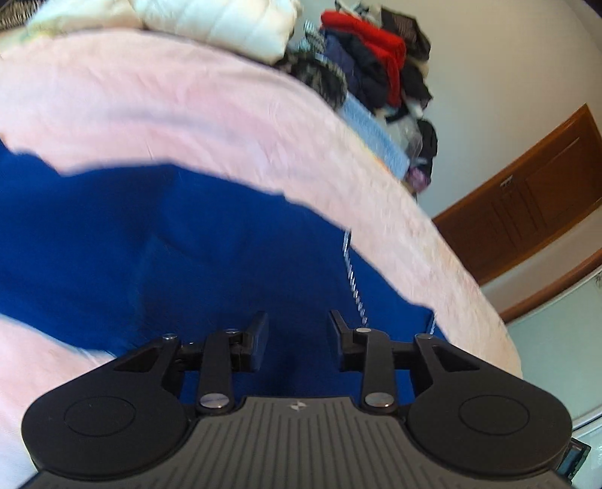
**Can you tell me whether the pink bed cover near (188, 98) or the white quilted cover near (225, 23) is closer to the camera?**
the pink bed cover

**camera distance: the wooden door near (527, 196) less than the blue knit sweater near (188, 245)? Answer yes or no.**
no

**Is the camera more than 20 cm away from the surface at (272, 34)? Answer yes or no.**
yes

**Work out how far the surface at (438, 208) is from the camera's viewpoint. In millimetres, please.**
2149 mm

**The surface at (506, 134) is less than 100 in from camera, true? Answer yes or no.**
yes

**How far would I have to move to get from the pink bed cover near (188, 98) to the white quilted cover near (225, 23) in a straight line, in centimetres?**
22.1 cm

